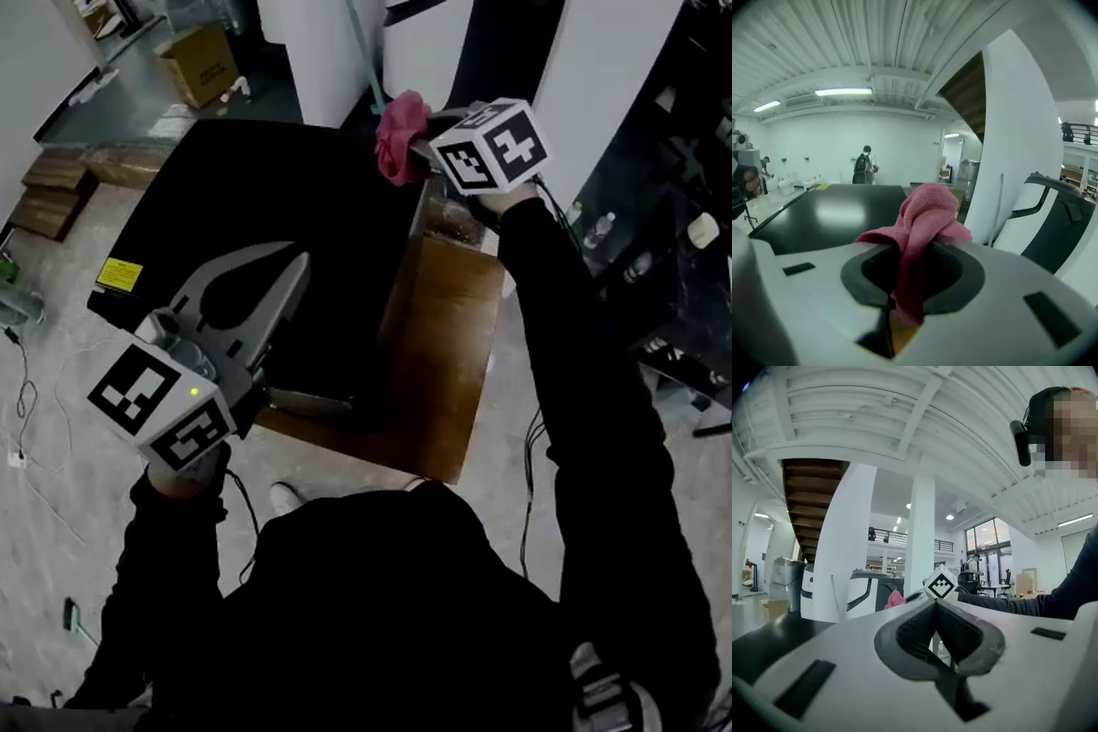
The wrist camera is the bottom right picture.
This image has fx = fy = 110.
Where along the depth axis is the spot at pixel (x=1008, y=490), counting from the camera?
55.5 inches.
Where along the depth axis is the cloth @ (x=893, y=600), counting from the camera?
11.8 inches.
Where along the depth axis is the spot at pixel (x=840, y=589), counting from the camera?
52.6 inches.
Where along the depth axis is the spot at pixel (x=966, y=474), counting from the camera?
56.7 inches.
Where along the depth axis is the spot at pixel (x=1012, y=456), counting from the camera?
32.9 inches.
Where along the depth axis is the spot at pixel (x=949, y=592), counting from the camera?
9.4 inches.
